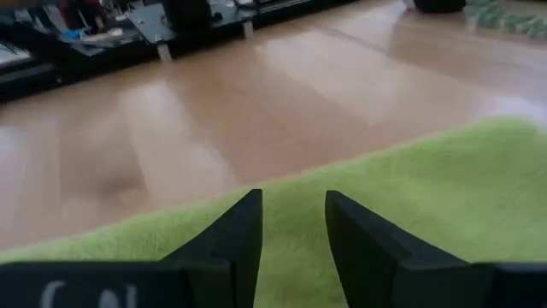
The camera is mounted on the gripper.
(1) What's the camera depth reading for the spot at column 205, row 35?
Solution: 13.4 inches
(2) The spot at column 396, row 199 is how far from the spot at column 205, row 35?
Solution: 11.9 inches
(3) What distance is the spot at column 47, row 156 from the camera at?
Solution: 8.1 inches
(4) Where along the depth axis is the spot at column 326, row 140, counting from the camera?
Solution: 7.2 inches
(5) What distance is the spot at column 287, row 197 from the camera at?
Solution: 5.7 inches
